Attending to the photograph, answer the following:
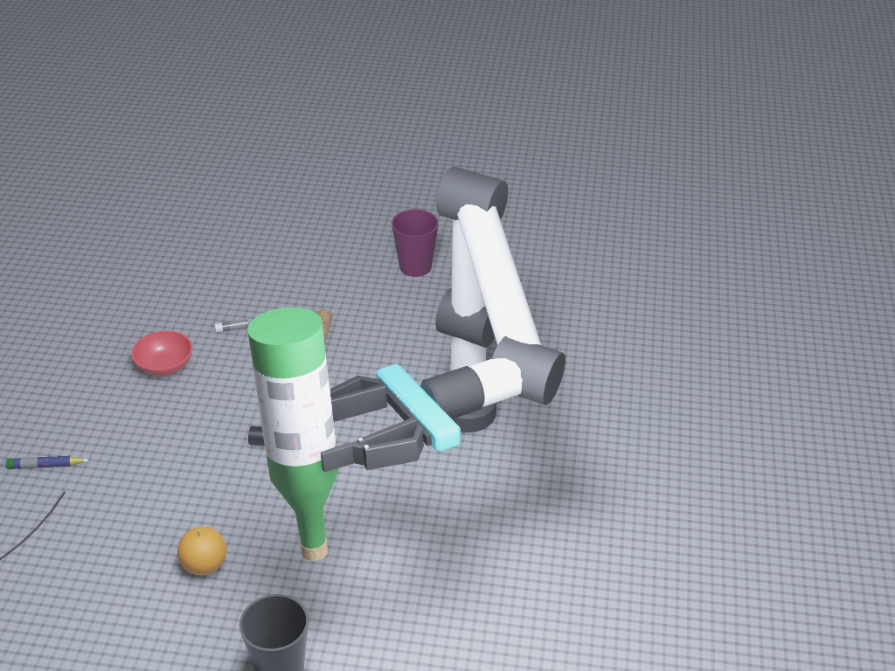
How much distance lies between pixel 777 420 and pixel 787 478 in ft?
0.372

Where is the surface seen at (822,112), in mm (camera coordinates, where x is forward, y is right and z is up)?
(2506, 732, 436)

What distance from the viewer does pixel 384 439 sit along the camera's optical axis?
138.3 centimetres

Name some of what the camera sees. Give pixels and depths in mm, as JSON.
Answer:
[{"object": "cup", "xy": [275, 631], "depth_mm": 1525}]

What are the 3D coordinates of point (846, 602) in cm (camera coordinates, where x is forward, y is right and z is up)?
(161.0, 50.0, -33.5)

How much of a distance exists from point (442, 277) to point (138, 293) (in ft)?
1.613

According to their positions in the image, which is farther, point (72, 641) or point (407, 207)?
point (407, 207)

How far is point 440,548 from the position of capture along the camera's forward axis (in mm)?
1672

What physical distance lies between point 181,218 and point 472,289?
747 mm

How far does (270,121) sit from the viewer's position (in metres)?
2.469

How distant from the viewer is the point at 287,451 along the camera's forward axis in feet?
4.430

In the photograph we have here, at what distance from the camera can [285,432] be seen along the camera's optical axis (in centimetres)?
133.8

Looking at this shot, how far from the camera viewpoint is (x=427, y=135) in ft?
7.978

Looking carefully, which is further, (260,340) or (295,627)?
(295,627)

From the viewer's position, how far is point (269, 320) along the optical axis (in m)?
1.326

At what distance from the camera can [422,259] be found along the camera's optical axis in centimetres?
207.9

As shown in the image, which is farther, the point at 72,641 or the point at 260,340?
the point at 72,641

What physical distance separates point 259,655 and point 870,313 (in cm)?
113.6
